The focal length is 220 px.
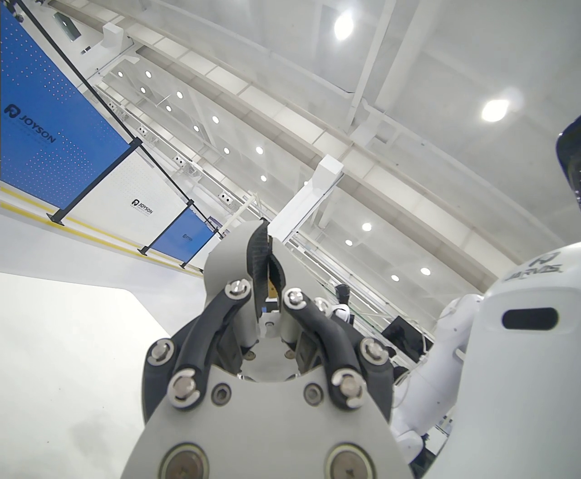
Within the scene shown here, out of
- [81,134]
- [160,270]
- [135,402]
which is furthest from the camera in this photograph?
[160,270]

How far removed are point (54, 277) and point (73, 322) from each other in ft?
4.741

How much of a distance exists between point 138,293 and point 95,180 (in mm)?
1198

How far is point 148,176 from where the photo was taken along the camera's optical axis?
8.326 ft

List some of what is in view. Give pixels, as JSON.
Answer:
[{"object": "key", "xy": [272, 286]}]

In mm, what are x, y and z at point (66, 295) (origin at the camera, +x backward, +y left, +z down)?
(-457, 467, 118)

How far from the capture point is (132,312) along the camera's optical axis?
0.618 m

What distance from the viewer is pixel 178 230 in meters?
3.680

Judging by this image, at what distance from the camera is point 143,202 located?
2735mm

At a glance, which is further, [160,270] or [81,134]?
[160,270]

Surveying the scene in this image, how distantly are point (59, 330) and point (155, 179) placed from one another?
2.696m

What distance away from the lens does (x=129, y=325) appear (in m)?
0.557

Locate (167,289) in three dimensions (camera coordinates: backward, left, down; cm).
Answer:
(-282.7, 141.9, 62.2)

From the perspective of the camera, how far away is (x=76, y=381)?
0.324 m

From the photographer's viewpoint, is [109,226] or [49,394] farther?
[109,226]

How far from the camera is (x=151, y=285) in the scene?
2538mm

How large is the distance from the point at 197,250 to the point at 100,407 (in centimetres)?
454.1

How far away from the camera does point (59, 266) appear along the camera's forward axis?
59.01 inches
